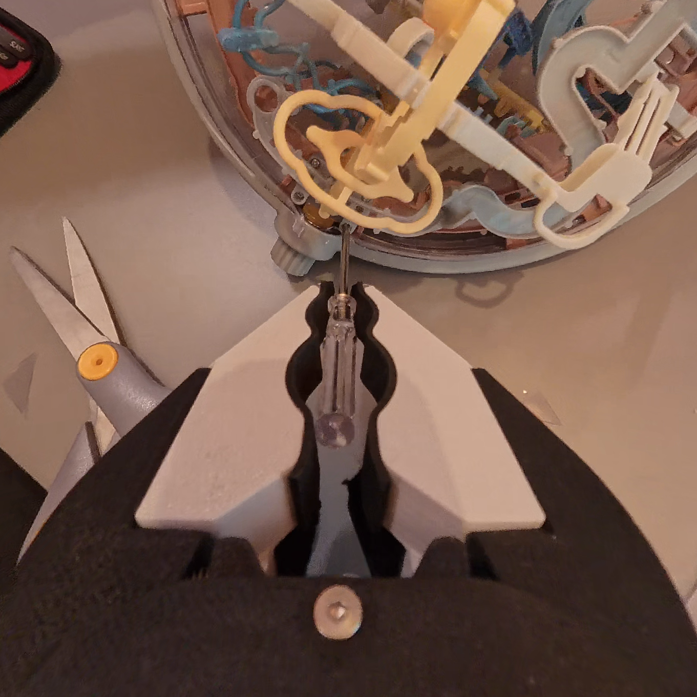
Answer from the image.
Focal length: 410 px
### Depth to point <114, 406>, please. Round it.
17 cm

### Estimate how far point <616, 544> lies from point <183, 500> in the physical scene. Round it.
7 cm

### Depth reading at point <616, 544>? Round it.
6 cm

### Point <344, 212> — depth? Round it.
12 cm

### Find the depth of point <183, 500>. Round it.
7 cm

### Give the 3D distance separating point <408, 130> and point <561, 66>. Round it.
7 cm

